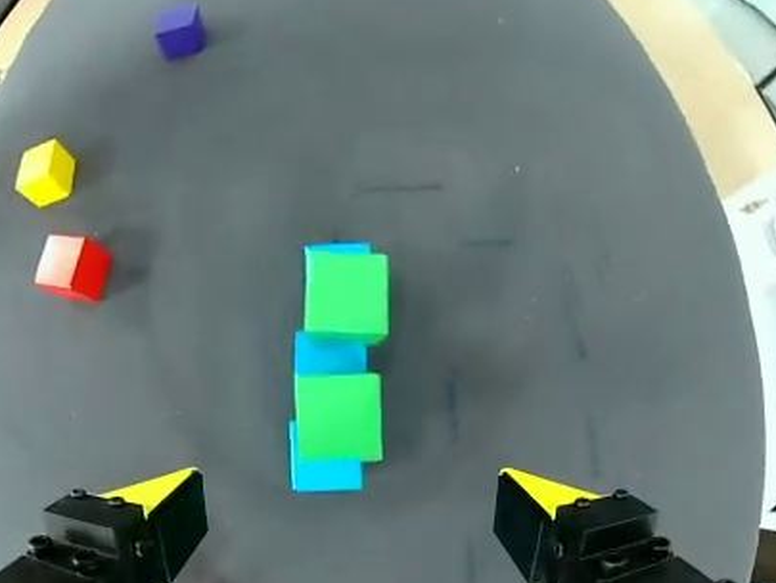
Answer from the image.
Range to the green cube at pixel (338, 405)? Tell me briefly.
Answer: Roughly 138 mm from the viewpoint.
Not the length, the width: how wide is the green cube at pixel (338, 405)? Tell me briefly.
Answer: My estimate is 28 mm.
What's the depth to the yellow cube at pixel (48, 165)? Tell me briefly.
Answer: About 178 mm from the camera.
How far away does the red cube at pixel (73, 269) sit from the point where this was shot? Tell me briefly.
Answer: Approximately 168 mm.
